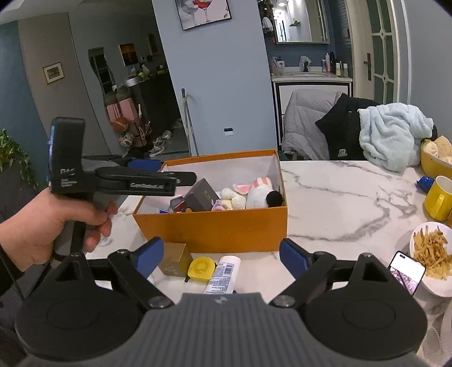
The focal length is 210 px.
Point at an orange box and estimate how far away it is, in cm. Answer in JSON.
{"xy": [215, 231], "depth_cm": 36.5}
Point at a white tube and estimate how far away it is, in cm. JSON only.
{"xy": [223, 273], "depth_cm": 34.1}
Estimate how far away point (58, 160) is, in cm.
14.6
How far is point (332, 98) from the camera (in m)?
0.810
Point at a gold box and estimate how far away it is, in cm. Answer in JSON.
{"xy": [174, 260], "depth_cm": 34.5}
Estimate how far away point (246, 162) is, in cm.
52.2
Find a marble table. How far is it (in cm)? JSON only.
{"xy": [339, 198], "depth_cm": 48.0}
